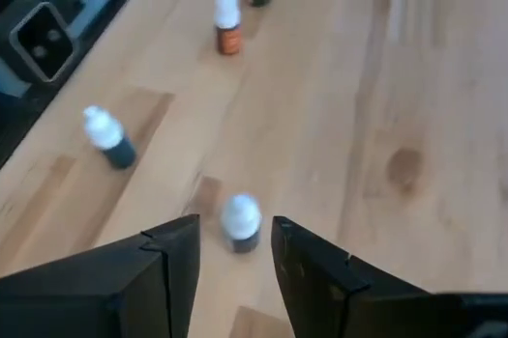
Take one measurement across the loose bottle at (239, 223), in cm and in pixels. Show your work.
Real size ≈ 1.9 cm
Opposite edges: (221, 223), (260, 223)
Size in the image = 260 - 221 = 39 px
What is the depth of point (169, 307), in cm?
6.3
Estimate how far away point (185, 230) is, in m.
0.092
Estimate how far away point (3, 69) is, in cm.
26.7
